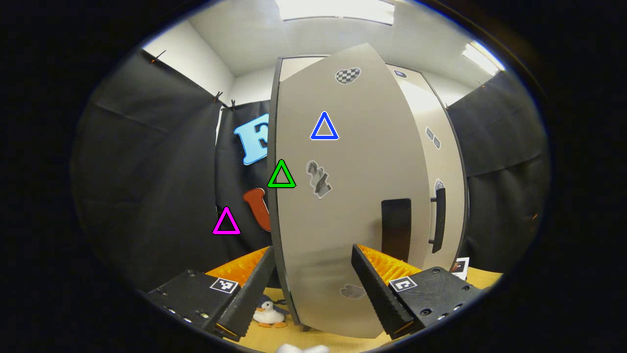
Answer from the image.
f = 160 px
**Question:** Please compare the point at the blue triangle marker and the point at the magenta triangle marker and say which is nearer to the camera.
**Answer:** The point at the blue triangle marker

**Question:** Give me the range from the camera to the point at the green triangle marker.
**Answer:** 28.4 cm

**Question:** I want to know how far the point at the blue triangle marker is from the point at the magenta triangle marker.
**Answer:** 84.9 cm

